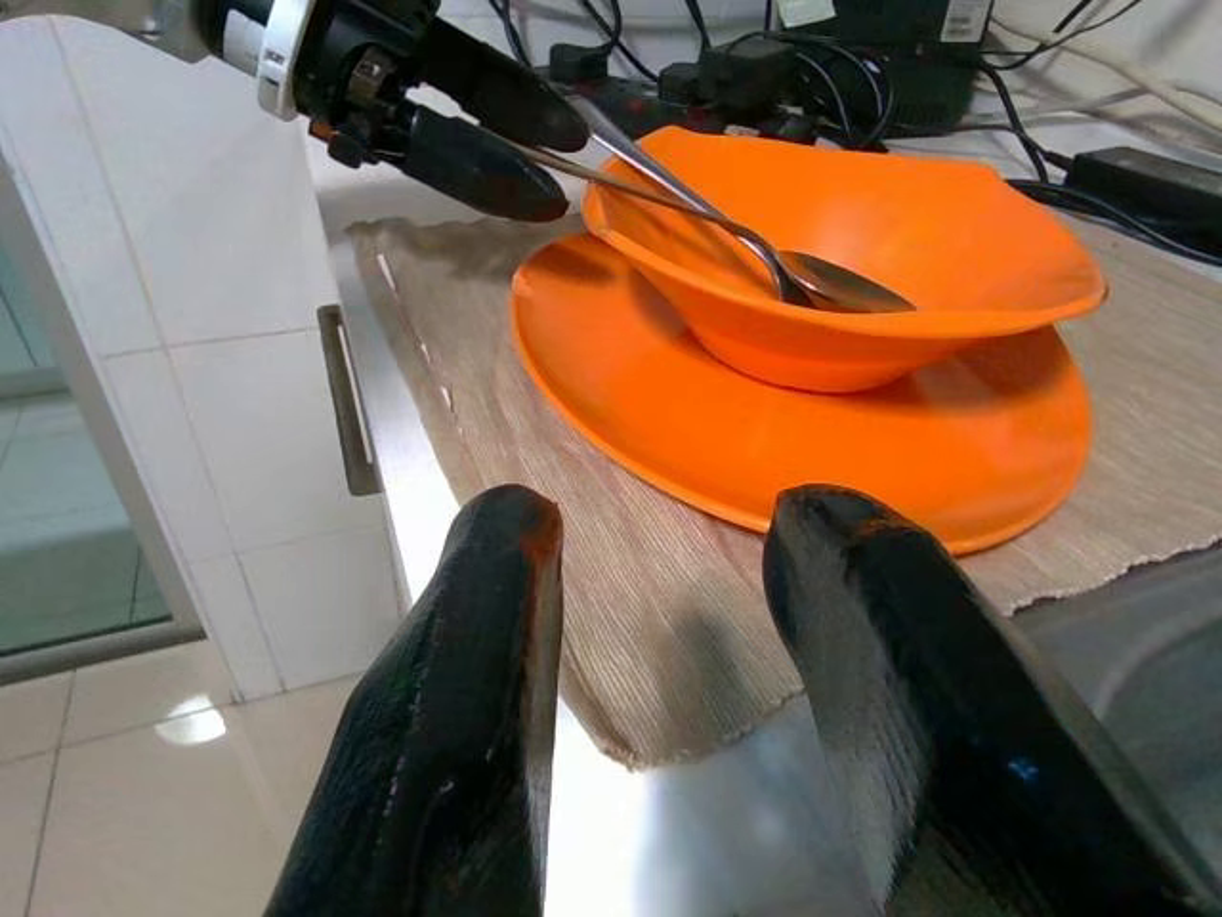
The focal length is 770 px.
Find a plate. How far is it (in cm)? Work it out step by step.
Position in the image: (974, 444)
Endpoints: (520, 352), (1083, 466)
Span in pixels = √((1083 - 520)² + (466 - 352)²) = 574 px
True span ≈ 19.1 cm
Depth = focal length · true span / span in pixels = 770 · 19.1 / 574 = 25.6 cm
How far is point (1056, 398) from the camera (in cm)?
27.1
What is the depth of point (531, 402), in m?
0.275
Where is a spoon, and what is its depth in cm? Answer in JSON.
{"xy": [804, 276], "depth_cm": 30.3}
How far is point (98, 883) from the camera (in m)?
0.856
